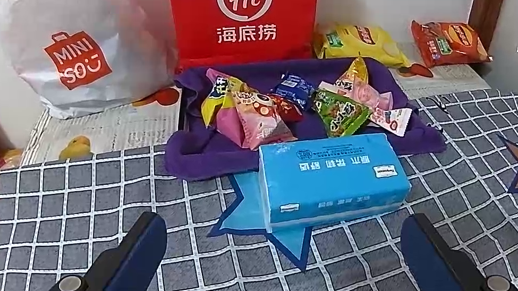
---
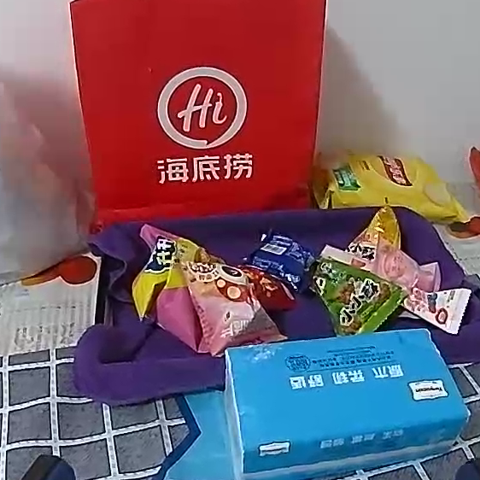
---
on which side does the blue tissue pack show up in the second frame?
right
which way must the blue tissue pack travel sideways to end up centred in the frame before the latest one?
left
